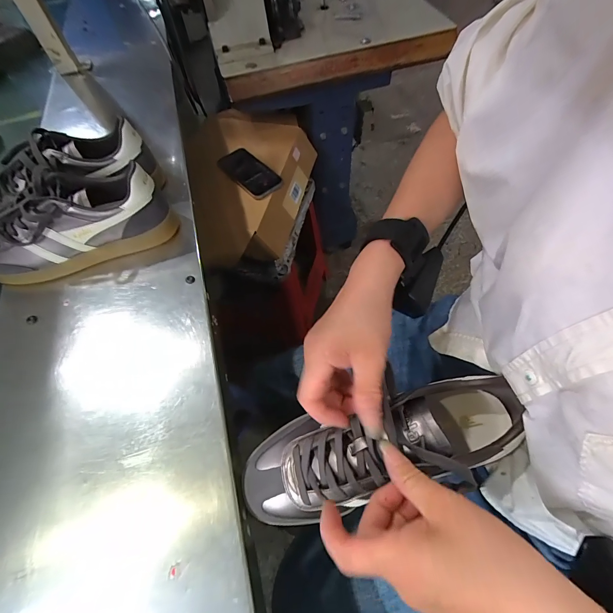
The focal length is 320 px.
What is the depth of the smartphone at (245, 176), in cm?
69.7
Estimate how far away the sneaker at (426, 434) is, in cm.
28.8
